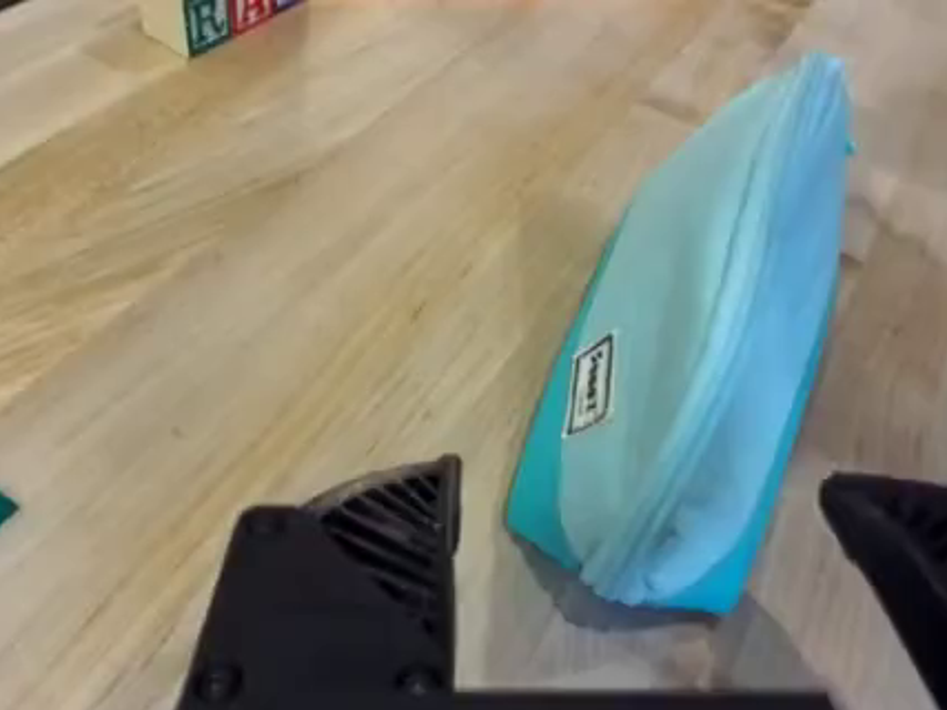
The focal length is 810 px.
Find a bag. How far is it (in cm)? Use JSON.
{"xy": [706, 353], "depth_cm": 20.4}
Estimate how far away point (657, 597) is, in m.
0.216
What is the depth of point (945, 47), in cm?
51.3
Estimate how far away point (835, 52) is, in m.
0.487
